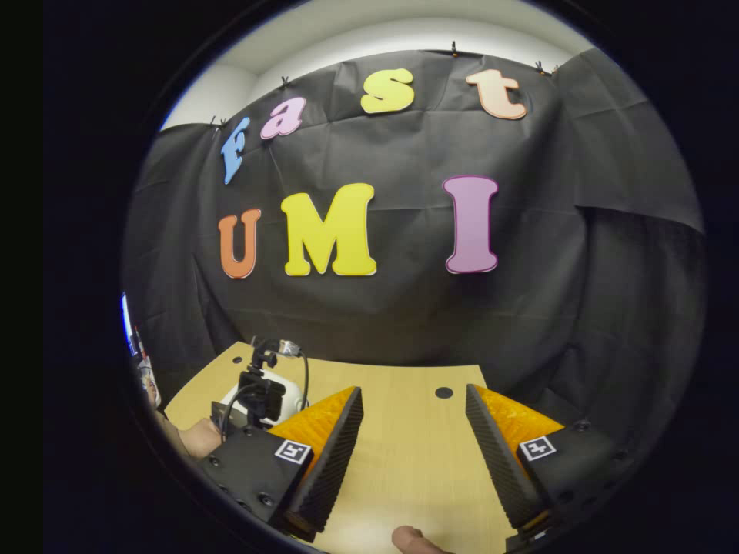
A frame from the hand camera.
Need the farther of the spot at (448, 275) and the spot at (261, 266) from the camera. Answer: the spot at (261, 266)
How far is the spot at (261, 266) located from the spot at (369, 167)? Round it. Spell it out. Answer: fifty-three centimetres
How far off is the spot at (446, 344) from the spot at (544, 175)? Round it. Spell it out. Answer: seventy-one centimetres
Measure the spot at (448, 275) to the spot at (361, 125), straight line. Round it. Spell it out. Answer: sixty-one centimetres
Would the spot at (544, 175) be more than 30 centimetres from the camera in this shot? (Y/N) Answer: Y
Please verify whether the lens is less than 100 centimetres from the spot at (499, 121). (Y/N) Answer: Y
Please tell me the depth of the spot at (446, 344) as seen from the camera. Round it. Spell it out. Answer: seventy-seven centimetres
